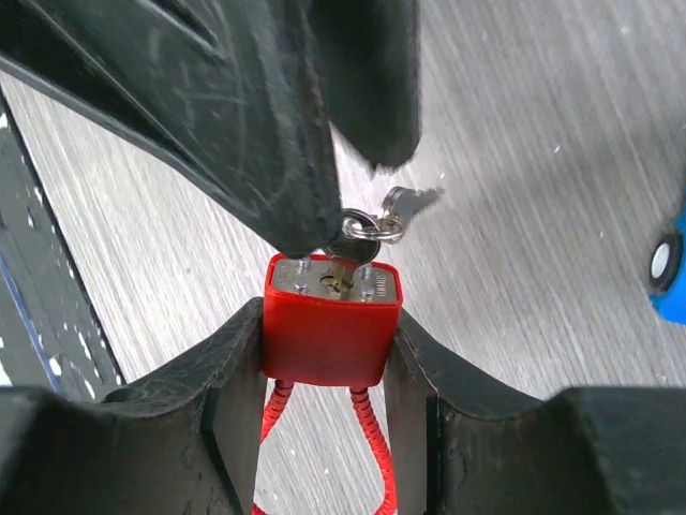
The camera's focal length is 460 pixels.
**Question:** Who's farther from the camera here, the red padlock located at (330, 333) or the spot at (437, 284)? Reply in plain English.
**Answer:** The spot at (437, 284) is farther.

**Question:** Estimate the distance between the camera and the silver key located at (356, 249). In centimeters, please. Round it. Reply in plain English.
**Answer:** 11cm.

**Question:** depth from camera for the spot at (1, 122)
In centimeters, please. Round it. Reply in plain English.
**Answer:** The camera is 31cm from the spot at (1, 122).

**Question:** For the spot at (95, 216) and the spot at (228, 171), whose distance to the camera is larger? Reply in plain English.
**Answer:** The spot at (95, 216), I'd say.

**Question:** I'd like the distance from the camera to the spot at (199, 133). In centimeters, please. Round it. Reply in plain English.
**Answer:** The camera is 7cm from the spot at (199, 133).

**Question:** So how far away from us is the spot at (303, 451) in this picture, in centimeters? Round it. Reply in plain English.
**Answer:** It's about 29cm away.

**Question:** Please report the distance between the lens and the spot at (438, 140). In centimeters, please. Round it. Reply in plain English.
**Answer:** It's 23cm away.

